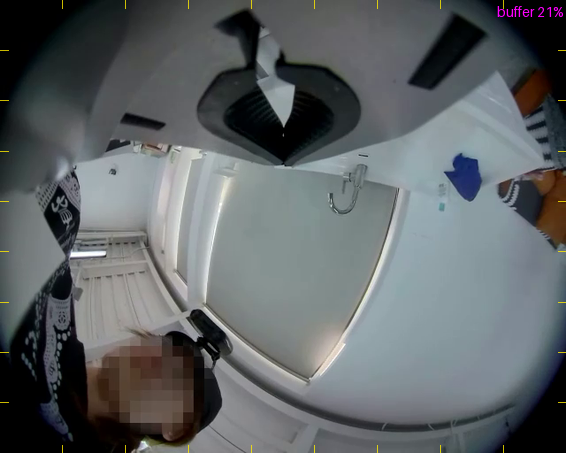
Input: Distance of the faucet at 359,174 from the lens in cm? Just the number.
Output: 54.2
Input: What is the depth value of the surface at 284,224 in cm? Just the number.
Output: 100.6
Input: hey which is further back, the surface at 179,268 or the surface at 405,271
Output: surface at 179,268
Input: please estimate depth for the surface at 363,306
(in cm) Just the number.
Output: 69.6
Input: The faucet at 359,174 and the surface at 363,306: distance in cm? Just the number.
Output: 76.9
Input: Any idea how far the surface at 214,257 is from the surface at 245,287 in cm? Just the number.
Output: 56.5
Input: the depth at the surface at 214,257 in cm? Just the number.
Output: 144.8
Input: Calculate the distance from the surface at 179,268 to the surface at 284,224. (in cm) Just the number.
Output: 223.9
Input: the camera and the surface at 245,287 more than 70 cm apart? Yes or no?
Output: yes
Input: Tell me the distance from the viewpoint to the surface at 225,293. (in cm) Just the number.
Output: 135.7
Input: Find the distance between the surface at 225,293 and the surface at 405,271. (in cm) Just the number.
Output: 161.8
